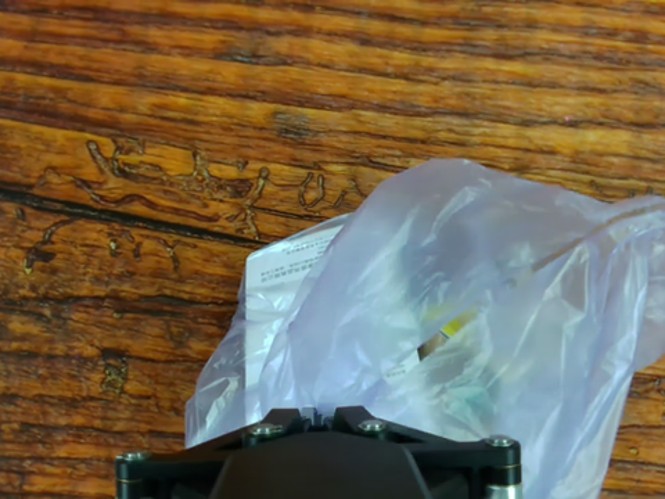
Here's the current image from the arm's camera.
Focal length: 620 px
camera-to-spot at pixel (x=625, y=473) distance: 430 millimetres
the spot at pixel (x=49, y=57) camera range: 457 millimetres
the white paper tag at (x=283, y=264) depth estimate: 418 millimetres
